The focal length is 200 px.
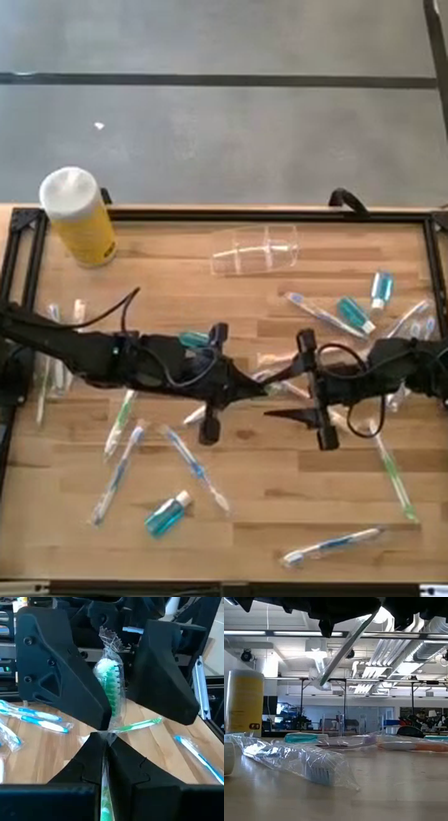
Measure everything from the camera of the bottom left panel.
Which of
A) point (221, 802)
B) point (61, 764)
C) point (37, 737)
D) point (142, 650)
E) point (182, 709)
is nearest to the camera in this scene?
point (221, 802)

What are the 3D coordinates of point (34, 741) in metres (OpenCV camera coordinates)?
(-0.157, 0.066, 0.390)

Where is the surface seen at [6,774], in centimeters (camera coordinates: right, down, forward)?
(-18.0, 11.2, 32.1)

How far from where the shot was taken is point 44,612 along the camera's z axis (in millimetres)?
111

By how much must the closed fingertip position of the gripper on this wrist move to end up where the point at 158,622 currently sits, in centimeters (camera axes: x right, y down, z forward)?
(3.7, -7.9, 3.4)

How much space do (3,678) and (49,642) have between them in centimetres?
6.7

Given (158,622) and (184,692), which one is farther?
(158,622)

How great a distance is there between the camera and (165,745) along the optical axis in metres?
0.413

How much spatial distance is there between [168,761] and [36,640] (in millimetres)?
331

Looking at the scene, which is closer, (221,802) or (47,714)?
(221,802)

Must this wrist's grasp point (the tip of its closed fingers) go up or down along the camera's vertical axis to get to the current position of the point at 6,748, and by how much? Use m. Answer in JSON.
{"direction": "down", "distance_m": 0.058}

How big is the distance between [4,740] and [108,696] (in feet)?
1.193

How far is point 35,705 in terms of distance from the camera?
487mm

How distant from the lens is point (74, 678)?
9.0 cm

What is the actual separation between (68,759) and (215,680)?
1.607 ft

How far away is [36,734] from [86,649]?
1.019ft

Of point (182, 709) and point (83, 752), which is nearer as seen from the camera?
point (83, 752)

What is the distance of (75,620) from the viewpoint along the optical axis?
146 mm

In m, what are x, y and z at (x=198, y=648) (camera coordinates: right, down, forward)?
(0.072, -0.050, 0.181)

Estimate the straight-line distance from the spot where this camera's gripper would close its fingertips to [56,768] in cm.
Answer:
26.4

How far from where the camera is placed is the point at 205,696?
0.503m

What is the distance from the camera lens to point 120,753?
8.1 cm

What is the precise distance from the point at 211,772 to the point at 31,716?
372 millimetres

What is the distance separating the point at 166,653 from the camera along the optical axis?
13.1 centimetres

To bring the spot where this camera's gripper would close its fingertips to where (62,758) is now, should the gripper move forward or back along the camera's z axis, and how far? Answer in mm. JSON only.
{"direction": "forward", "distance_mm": 253}

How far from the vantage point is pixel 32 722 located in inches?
17.14

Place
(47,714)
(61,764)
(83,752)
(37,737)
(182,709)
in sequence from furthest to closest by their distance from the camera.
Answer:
(47,714), (37,737), (61,764), (182,709), (83,752)
